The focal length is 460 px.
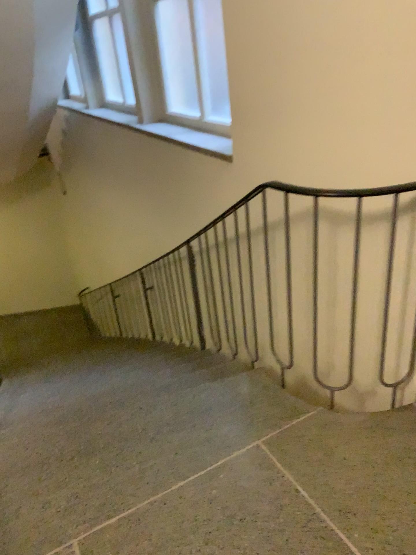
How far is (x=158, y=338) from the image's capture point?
178 inches

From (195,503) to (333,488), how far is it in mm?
469

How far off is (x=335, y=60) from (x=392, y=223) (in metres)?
0.66

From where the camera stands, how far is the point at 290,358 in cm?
205

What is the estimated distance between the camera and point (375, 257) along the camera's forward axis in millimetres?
1869

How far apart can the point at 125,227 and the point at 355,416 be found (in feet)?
11.1

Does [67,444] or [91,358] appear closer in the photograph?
[67,444]

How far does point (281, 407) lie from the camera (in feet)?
6.35

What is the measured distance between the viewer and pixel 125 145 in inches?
168

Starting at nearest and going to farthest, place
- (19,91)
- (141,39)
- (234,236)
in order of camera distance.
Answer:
(234,236)
(141,39)
(19,91)

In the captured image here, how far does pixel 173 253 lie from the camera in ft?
12.4

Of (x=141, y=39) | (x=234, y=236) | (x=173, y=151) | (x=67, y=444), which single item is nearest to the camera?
(x=67, y=444)

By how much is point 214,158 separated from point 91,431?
1768mm

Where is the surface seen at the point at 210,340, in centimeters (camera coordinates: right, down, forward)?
(2, 53, 357)

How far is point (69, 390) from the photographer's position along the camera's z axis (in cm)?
298

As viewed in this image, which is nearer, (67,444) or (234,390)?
(67,444)

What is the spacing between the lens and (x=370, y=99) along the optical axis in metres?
1.66

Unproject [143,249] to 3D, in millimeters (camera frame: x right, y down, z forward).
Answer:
(-619, -214, 4480)

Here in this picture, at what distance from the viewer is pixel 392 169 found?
166cm

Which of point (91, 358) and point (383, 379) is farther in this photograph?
point (91, 358)

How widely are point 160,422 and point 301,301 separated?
0.93 meters

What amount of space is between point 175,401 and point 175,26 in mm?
2582

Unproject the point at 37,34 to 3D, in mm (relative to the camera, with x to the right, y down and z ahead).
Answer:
(-1342, -1866, 3656)
